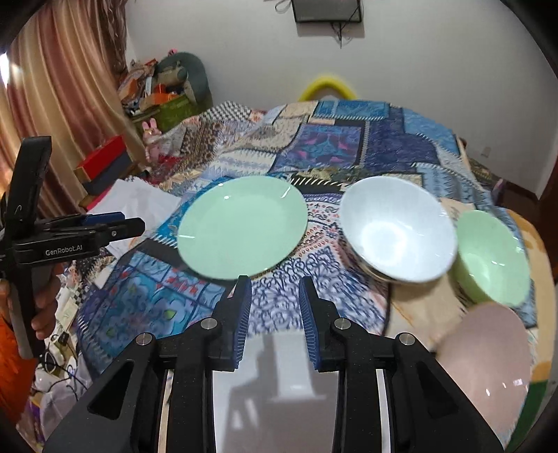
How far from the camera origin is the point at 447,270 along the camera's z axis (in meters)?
0.20

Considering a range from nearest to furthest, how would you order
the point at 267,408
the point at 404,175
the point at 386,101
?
the point at 267,408 < the point at 404,175 < the point at 386,101

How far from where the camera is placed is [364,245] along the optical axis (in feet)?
0.78

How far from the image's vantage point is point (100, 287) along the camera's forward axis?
0.28 meters

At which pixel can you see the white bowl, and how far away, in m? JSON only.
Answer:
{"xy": [398, 228], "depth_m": 0.243}

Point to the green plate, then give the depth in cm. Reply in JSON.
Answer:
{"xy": [242, 227], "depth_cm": 29.9}

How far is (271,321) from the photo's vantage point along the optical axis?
0.20 meters

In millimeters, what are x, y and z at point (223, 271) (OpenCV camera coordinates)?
(-57, 47, 243)

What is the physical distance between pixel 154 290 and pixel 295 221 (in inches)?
8.26

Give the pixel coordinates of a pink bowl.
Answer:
(488,373)

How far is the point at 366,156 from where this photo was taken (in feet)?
1.59

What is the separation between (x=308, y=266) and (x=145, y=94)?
1719 mm

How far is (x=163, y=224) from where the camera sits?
13.04 inches

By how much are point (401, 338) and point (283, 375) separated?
13.3 centimetres

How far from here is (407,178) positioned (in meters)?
0.38

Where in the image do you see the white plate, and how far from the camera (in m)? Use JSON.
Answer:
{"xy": [296, 394], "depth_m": 0.147}

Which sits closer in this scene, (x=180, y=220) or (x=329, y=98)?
(x=180, y=220)

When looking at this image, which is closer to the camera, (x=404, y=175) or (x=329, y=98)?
(x=404, y=175)

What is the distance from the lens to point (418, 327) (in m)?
0.16

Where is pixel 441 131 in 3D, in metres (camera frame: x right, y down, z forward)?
(0.531, -0.315, 0.468)

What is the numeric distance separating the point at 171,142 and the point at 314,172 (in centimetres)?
75.4

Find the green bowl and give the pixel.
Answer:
(492, 258)
